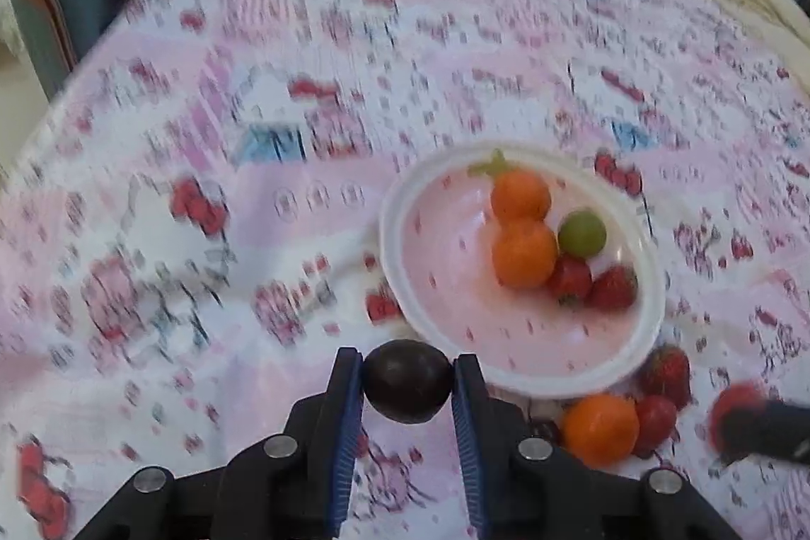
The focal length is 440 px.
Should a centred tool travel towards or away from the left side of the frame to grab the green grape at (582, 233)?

away from

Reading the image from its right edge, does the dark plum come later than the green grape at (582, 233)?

yes

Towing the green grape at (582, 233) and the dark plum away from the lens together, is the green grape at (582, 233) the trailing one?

no

